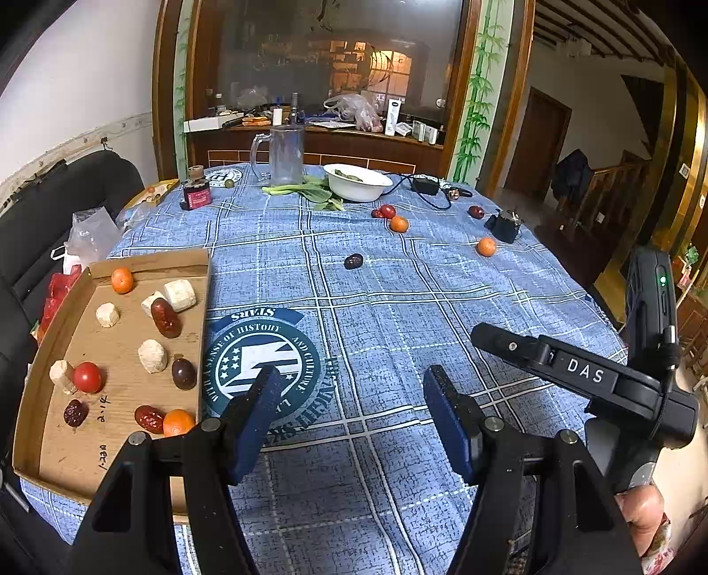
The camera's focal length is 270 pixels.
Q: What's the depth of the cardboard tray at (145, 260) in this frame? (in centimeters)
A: 28
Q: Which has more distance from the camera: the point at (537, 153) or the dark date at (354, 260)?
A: point at (537, 153)
